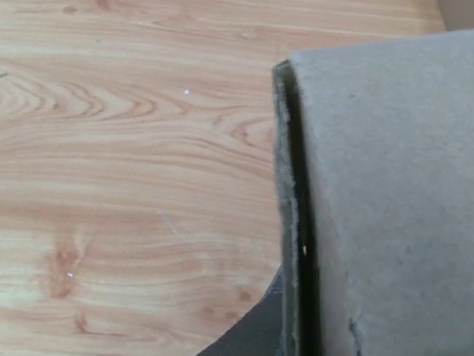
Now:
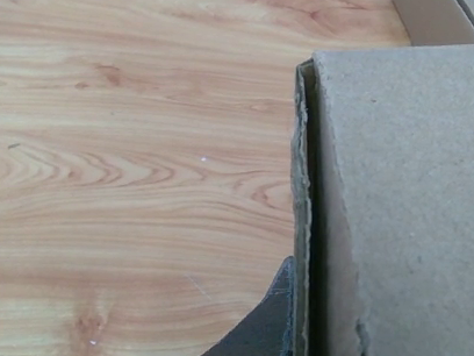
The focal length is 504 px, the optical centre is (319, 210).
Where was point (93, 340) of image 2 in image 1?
[70, 272]
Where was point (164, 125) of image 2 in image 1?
[149, 54]
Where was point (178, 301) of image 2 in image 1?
[151, 239]
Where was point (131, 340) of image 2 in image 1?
[105, 274]
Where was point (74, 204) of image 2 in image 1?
[58, 137]
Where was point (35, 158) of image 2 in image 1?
[22, 89]
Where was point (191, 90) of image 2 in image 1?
[179, 14]
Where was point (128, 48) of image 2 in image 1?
out of view
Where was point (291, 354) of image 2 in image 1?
on the gripper
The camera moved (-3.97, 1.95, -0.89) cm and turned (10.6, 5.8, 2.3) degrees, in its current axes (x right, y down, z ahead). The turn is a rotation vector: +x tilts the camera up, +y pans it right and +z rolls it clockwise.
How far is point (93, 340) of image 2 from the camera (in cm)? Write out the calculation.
In image 1: (70, 272)
Lens distortion: small
Corrected for the turn = (70, 272) rotated by (-10.6, -5.8, -2.3) degrees = (-5, 389)
Parallax in x = -5 - 93 = -98 px
Pixels from centre = -5 - 319 = -324 px
Depth = (focal length * move right - pixels from centre * move ahead) / parallax = (504 * (-3.97) - (-324) * (-0.89)) / (-98) = (-2000.88 - 288.36) / (-98) = -2289.24 / (-98) = 23.4 cm
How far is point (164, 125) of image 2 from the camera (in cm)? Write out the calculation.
In image 1: (149, 54)
Lens distortion: small
Corrected for the turn = (149, 54) rotated by (-10.6, -5.8, -2.3) degrees = (93, 155)
Parallax in x = 93 - 164 = -71 px
Pixels from centre = 93 - 319 = -226 px
Depth = (focal length * move right - pixels from centre * move ahead) / parallax = (504 * (-3.97) - (-226) * (-0.89)) / (-71) = (-2000.88 - 201.14) / (-71) = -2202.02 / (-71) = 31.0 cm
